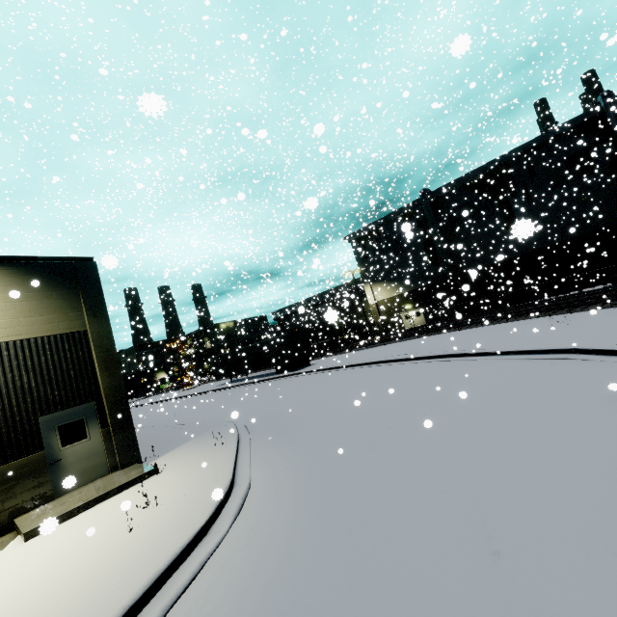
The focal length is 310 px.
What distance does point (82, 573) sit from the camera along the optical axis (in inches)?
208

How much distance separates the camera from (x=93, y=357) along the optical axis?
35.8ft

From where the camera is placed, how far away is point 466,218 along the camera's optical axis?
1449 inches

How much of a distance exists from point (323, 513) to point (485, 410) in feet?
16.6

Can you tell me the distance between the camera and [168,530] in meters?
5.89

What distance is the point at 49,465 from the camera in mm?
9469

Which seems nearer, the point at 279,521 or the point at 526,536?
the point at 526,536

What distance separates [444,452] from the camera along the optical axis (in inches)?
249

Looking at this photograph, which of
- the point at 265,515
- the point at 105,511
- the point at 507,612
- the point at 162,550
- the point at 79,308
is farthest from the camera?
the point at 79,308

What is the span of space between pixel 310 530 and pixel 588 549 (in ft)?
11.8

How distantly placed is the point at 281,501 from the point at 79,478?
25.7 feet

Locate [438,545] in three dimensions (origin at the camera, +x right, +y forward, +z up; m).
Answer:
(1.68, 4.00, -3.07)

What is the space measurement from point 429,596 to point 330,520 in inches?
84.0

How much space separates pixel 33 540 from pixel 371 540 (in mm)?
8175

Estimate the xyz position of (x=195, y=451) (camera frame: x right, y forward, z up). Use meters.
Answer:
(-4.01, 10.93, -5.07)

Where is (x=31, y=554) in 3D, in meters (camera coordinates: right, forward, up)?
(-5.88, 6.55, -5.23)

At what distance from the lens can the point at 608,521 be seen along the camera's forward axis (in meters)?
3.64

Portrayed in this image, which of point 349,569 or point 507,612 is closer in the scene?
point 507,612

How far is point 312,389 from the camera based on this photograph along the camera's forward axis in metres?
18.0

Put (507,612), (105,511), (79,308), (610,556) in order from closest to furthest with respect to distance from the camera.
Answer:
1. (507,612)
2. (610,556)
3. (105,511)
4. (79,308)

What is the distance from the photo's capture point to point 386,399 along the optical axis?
454 inches

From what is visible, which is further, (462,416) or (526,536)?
(462,416)

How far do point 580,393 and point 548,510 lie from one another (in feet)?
15.2
